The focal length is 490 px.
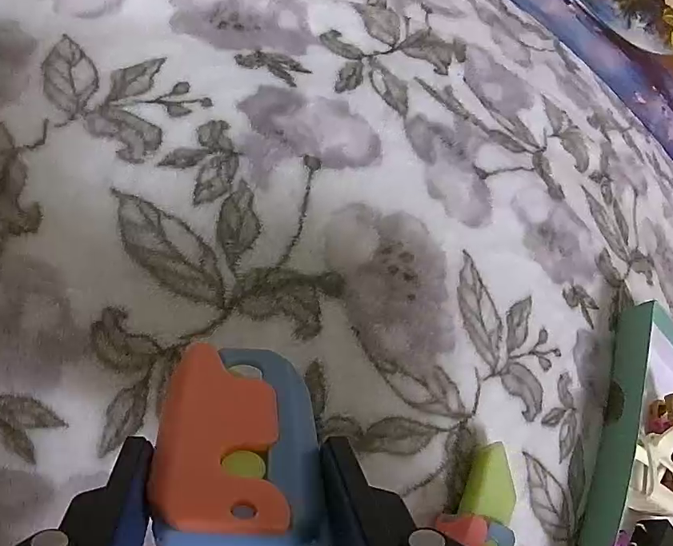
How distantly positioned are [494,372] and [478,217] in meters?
0.080

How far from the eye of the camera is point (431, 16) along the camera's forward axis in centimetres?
30.8

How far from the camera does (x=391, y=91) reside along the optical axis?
0.836ft

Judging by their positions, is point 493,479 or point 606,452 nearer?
point 493,479

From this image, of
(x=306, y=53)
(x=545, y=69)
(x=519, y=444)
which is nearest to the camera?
(x=519, y=444)

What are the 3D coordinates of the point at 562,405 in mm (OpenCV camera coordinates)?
(124, 66, 238)

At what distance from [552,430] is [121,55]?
27.7 centimetres

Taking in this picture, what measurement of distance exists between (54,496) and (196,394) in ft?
0.228

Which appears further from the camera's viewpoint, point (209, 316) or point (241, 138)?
point (241, 138)

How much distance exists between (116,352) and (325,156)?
126mm

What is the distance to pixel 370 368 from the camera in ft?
0.635

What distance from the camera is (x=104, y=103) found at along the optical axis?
18.2cm

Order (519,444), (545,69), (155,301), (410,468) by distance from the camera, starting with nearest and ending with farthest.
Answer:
1. (155,301)
2. (410,468)
3. (519,444)
4. (545,69)

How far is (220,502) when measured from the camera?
0.095m

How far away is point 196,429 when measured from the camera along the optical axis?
4.20 inches

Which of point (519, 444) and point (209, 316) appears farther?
point (519, 444)

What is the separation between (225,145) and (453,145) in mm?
128

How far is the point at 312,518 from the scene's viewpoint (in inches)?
3.88

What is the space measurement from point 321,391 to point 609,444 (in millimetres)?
180

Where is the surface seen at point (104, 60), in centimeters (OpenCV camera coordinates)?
(-9.9, -9.9, 19.0)

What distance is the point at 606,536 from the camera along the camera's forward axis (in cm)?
19.8

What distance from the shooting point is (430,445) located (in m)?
0.194

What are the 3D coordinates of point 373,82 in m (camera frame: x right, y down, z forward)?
(0.023, -0.102, 0.252)
